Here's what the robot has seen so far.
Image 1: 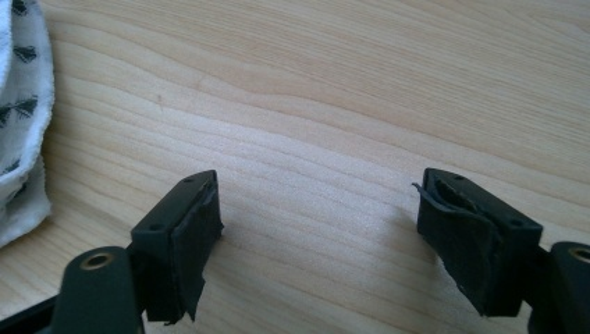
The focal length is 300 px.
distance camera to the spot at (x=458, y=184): 0.082 meters
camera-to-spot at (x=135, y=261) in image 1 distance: 0.062 meters
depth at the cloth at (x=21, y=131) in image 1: 0.124 meters
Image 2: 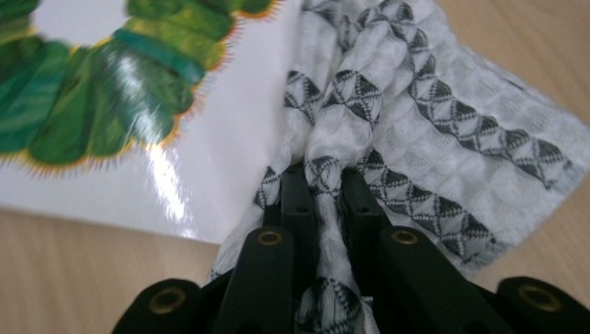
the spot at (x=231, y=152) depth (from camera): 0.116 meters
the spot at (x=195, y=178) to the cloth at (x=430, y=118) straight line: 0.087 meters
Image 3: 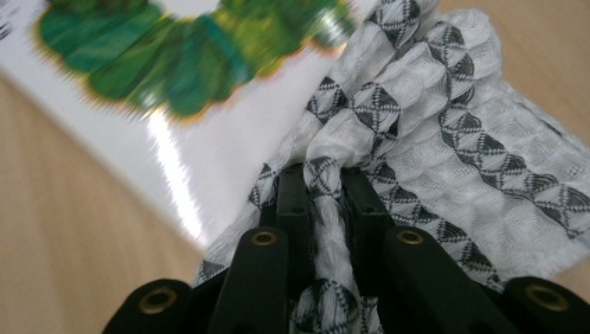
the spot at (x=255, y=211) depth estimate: 0.093 meters
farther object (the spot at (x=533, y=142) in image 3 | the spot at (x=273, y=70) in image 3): The spot at (x=273, y=70) in image 3
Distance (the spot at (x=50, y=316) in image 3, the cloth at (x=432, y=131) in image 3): 0.148 meters
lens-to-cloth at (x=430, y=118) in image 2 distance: 0.102 meters
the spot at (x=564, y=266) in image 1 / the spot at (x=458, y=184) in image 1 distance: 0.030 meters
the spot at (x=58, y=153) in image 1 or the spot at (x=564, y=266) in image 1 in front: The spot at (x=564, y=266) in image 1
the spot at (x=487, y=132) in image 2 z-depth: 0.099 meters
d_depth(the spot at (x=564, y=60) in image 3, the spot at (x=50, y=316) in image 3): 0.024 meters
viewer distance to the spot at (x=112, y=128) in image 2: 0.115 meters
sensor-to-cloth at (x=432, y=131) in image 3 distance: 0.103 meters
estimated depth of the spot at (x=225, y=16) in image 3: 0.121 meters
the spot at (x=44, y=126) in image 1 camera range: 0.123 meters
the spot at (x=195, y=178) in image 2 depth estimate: 0.114 meters
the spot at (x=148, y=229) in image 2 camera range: 0.109 meters
